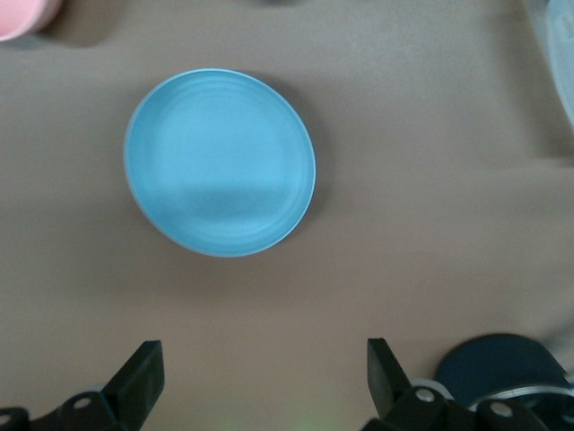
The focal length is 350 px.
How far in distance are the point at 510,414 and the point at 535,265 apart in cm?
38.6

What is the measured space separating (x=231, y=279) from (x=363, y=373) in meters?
0.228

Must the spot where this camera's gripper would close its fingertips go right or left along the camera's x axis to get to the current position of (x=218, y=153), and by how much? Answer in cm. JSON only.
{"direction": "left", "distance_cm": 6.6}

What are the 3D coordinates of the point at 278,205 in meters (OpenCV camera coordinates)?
(-0.012, -0.013, 0.392)

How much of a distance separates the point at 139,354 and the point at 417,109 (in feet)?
1.069

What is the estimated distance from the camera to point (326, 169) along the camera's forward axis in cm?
37.8

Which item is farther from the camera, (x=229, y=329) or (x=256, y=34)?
(x=229, y=329)

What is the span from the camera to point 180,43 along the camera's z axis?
337 mm

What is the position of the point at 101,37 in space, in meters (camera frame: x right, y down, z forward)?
(-0.185, -0.177, 0.339)

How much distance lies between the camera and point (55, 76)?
1.169ft

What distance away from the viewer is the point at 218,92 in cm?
35.0

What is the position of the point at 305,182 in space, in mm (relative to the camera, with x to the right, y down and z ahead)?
(17, -37, 377)

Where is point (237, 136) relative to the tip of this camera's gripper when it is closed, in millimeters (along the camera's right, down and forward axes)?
(-44, -144, 204)

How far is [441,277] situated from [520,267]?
0.090 metres

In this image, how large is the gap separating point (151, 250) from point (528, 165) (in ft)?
1.439

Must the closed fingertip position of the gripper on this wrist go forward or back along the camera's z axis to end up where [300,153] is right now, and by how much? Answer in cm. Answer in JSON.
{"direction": "forward", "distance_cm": 20.5}

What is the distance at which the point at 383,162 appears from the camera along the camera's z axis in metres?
0.372

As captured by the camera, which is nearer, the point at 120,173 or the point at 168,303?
the point at 120,173

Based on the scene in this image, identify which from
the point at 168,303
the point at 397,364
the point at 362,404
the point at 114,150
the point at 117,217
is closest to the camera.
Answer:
the point at 397,364

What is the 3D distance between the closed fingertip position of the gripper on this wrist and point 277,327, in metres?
0.311

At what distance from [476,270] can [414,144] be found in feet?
0.573

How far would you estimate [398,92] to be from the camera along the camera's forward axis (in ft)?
1.122

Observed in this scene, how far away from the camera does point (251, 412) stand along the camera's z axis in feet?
1.725

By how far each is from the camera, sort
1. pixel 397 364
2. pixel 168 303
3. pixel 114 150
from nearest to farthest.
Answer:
1. pixel 397 364
2. pixel 114 150
3. pixel 168 303

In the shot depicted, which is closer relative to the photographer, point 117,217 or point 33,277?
point 117,217

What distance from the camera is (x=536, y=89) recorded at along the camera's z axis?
32.9 cm

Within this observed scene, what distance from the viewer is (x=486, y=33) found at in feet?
1.028
